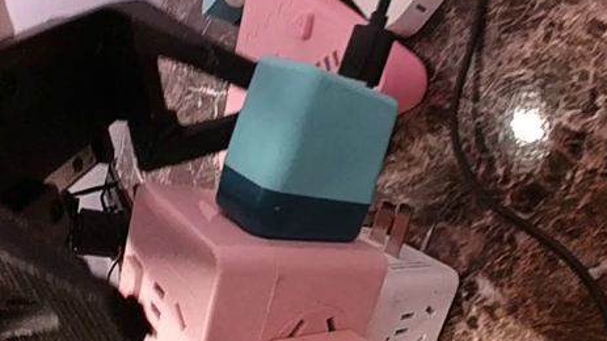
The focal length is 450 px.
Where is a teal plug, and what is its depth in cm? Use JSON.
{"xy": [308, 148], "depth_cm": 11.0}
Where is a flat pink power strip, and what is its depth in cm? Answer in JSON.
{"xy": [321, 33], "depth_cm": 21.8}
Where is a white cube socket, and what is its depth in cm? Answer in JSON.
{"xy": [409, 315], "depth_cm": 15.1}
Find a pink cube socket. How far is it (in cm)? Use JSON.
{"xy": [243, 276], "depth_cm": 9.6}
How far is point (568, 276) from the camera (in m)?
0.143
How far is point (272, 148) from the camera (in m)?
0.108
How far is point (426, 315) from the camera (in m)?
0.159
